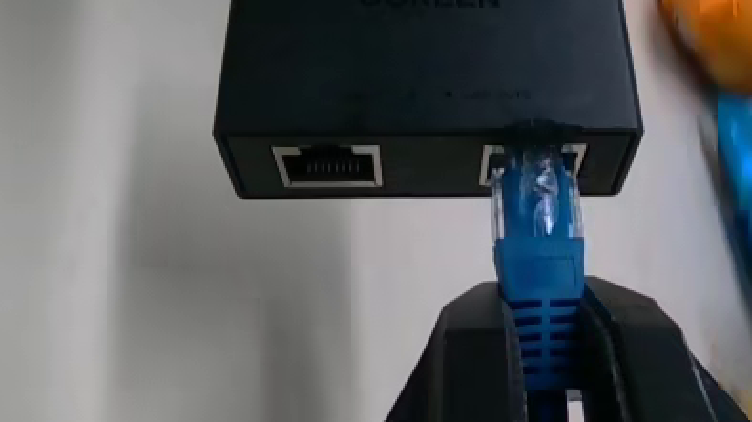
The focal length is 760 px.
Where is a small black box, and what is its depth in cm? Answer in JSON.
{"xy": [417, 31], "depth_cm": 10.5}
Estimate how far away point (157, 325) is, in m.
0.149
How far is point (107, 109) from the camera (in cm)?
15.9
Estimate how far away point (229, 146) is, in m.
0.100
